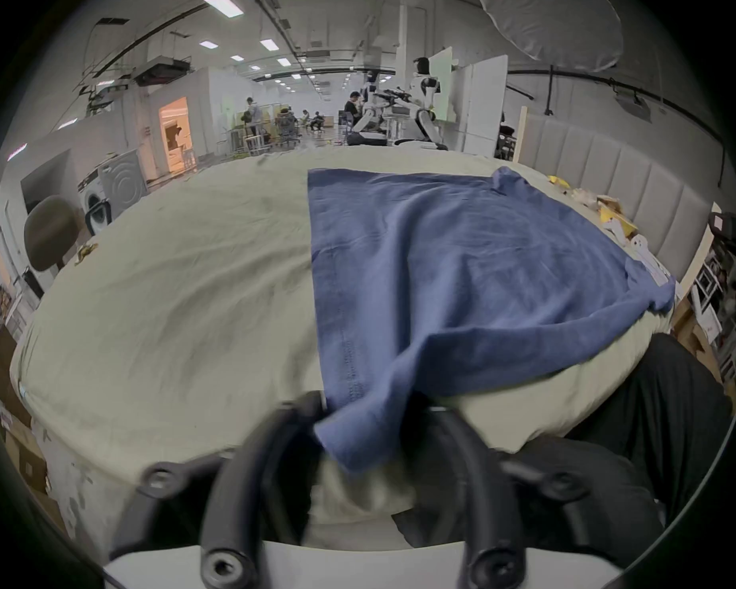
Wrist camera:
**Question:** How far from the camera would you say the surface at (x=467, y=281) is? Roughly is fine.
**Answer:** 18 cm

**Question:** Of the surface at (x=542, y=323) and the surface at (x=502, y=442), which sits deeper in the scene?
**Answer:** the surface at (x=542, y=323)

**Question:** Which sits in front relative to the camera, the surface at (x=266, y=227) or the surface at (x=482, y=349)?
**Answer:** the surface at (x=482, y=349)

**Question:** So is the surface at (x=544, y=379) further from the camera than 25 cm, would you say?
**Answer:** no

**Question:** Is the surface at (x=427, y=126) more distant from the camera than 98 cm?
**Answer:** yes

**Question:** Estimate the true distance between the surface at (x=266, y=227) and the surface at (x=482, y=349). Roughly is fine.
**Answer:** 26 cm

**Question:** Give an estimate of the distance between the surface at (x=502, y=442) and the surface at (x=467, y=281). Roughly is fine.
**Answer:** 13 cm

